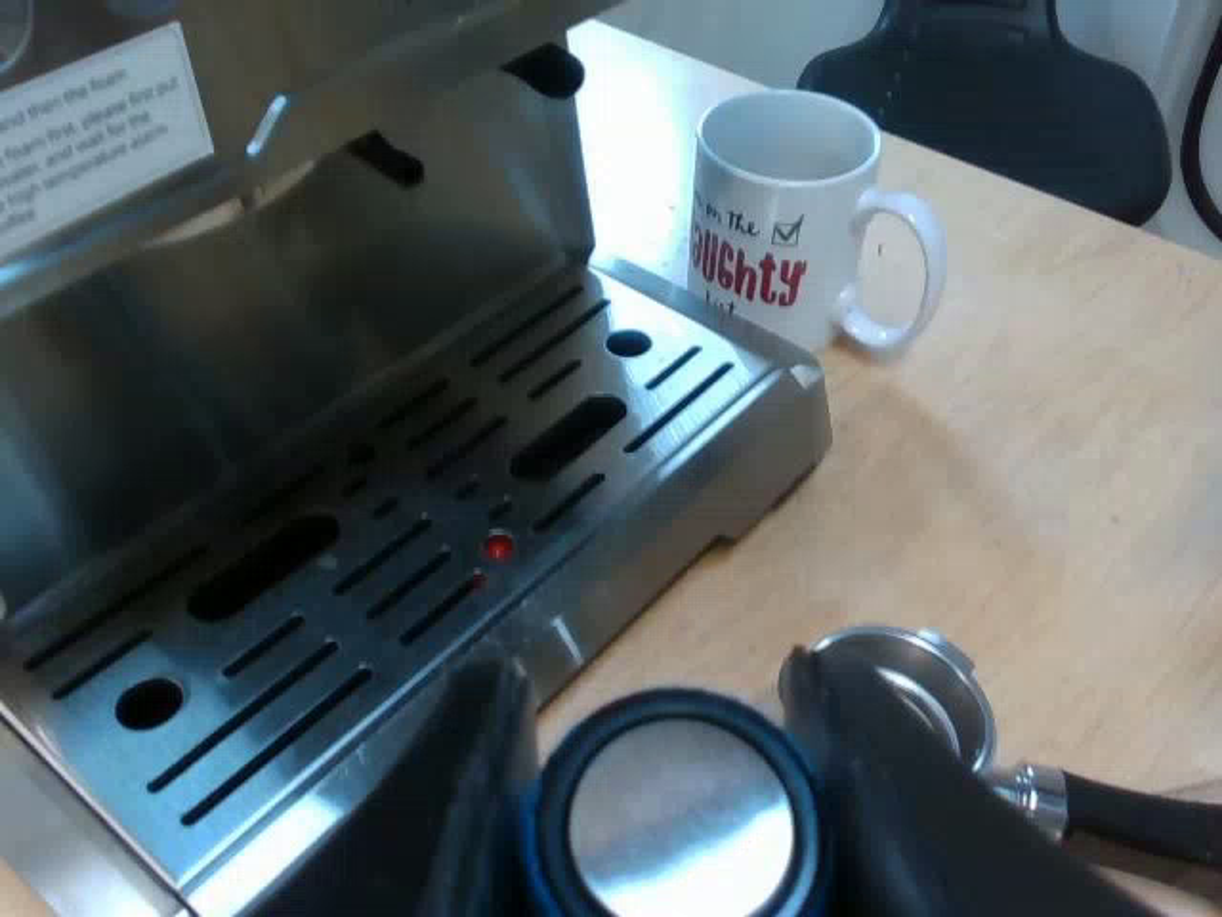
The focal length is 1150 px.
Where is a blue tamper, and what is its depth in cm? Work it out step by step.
Pixel: (680, 822)
Endpoints: (522, 802), (816, 802)
Size in pixels = 816 - 522 = 294 px
Real size ≈ 2.4 cm
Distance from the camera = focal length × real size / size in pixels = 1150 × 2.4 / 294 = 9.4 cm
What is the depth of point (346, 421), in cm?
43.0
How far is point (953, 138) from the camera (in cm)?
102.0
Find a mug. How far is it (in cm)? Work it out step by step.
Pixel: (793, 220)
Endpoints: (694, 214), (942, 227)
Size in pixels = √((942 - 694)² + (227 - 214)²) = 248 px
Real size ≈ 10.7 cm
Distance from the camera = focal length × real size / size in pixels = 1150 × 10.7 / 248 = 49.6 cm
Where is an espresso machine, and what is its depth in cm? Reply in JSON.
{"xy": [382, 574], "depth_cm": 38.0}
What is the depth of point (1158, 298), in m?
0.590
